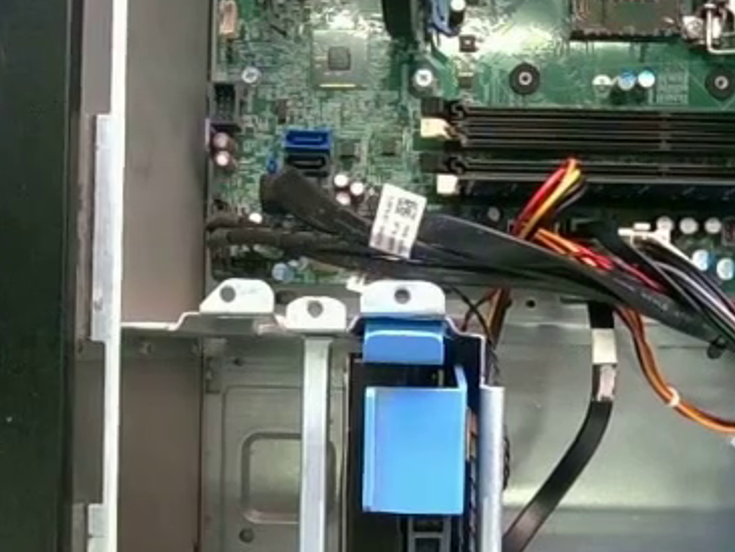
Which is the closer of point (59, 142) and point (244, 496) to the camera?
point (59, 142)

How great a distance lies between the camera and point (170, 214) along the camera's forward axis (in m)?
0.268

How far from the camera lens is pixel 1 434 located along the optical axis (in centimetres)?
15.0

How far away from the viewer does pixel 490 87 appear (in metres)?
0.312

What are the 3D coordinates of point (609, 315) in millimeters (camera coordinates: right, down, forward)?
(79, 13, 258)

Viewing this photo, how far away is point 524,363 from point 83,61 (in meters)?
0.210

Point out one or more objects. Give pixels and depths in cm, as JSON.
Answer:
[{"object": "disk", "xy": [417, 446], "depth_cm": 16.2}]

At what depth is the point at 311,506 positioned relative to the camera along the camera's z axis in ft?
0.542

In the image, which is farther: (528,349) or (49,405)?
(528,349)

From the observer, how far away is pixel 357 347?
0.172 m

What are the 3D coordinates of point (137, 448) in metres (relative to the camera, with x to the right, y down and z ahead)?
(-0.068, 0.051, 0.237)

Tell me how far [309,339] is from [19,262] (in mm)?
58

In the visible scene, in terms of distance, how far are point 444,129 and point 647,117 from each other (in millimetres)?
77

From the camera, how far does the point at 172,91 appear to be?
10.60 inches

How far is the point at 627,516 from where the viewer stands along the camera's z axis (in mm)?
310

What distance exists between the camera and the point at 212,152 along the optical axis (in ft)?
1.019

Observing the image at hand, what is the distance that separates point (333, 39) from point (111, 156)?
17.3 centimetres

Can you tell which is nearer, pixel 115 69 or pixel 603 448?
pixel 115 69
